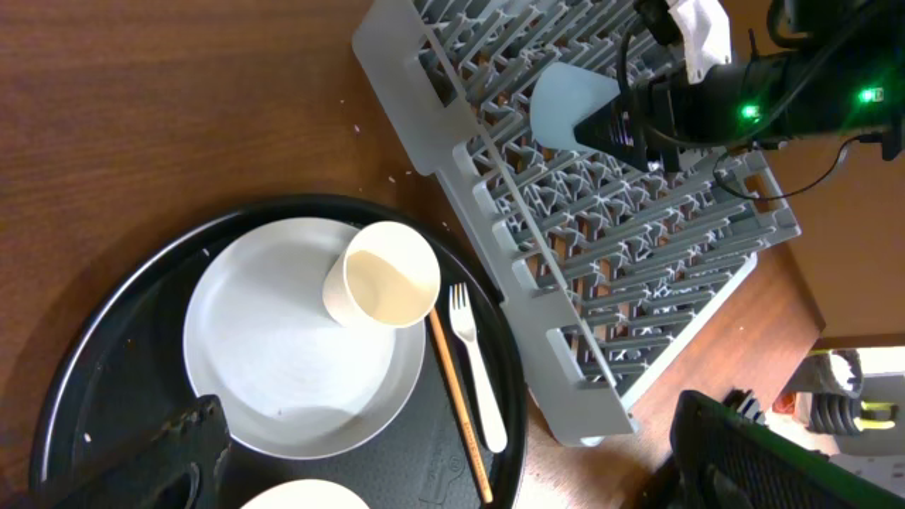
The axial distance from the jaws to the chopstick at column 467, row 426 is 24cm.
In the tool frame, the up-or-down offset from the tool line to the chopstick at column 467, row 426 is 25cm down.
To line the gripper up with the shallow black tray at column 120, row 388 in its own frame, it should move 22cm to the left and 14cm down.
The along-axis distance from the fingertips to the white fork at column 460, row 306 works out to 31cm.
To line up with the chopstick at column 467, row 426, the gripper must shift right.
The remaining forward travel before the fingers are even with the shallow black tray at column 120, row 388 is 16cm.
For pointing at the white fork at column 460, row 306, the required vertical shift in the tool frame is down.
